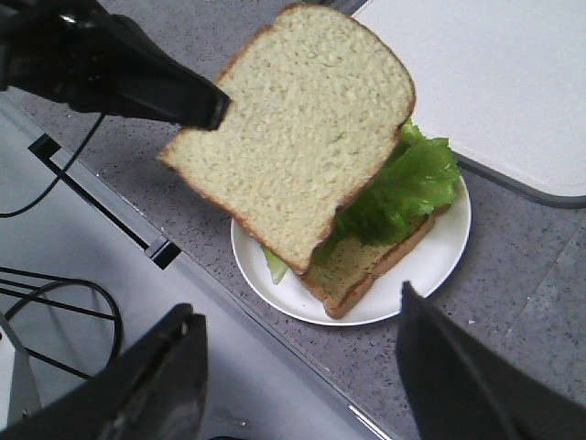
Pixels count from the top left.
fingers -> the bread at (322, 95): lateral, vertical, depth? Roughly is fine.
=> Right: 1 centimetre; up: 4 centimetres; forward: 16 centimetres
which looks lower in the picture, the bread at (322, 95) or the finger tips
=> The finger tips
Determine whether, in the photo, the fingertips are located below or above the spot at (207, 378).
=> Above
